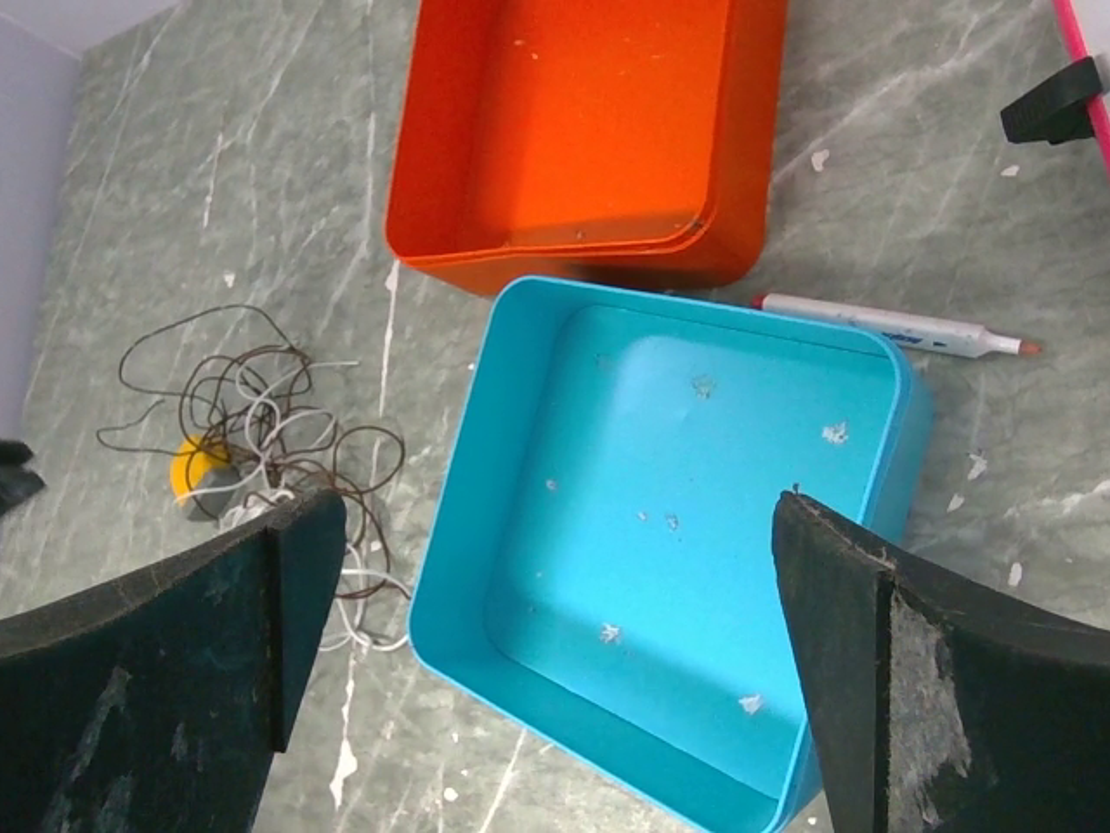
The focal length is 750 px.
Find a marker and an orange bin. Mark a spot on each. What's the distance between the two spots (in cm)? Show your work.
Marker: pixel (963, 339), depth ≈ 28.1 cm
Orange bin: pixel (585, 157), depth ≈ 39.7 cm
Difference in the image plane ≈ 17.8 cm
Depth difference = 39.7 - 28.1 = 11.6 cm
Straight-line distance = √(difference in the image plane² + depth difference²) = √(17.8² + 11.6²) = 21.2 cm
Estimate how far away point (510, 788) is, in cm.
37.0
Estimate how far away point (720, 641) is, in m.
0.32
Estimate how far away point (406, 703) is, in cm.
41.4
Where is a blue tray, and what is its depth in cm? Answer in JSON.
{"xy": [661, 406], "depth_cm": 35.4}
